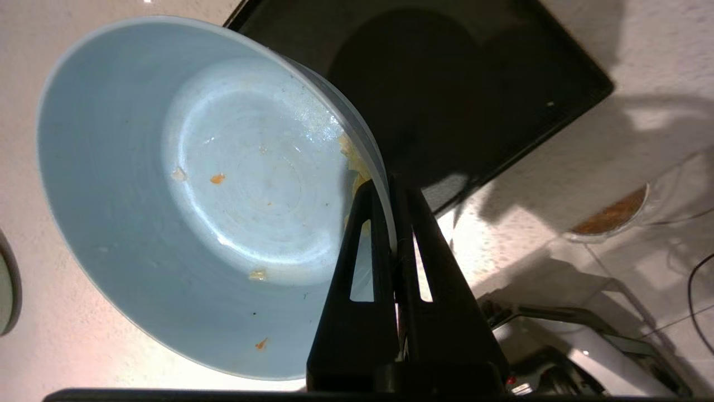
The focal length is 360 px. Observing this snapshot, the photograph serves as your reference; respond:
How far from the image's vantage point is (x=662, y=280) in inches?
37.05

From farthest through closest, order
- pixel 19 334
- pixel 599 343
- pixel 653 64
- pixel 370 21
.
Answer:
pixel 599 343
pixel 19 334
pixel 370 21
pixel 653 64

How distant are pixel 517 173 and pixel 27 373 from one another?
74.7 centimetres

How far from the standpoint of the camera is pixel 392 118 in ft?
0.968

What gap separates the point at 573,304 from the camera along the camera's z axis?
1.021 metres

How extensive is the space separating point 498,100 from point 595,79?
0.063 metres

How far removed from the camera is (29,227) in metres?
0.502

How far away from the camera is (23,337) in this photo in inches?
21.35

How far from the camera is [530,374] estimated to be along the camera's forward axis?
912mm

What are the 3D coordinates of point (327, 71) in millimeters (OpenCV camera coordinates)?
(-26, -111, 309)

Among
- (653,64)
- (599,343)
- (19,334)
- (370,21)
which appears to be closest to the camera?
(653,64)

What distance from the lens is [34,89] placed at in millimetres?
459

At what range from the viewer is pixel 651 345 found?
94.2 cm

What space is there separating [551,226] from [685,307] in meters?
1.009

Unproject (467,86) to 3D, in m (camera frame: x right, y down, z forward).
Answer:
(0.083, -0.087, 0.272)

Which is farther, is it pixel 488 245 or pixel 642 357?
pixel 642 357

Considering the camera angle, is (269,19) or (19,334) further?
(19,334)

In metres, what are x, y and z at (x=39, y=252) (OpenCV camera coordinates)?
(-0.449, 0.071, 0.501)

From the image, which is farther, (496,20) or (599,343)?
(599,343)

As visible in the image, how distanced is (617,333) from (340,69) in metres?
1.072

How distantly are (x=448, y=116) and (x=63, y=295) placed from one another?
55.9cm

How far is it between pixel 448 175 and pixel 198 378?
357mm

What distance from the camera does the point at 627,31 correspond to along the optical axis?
0.771 feet
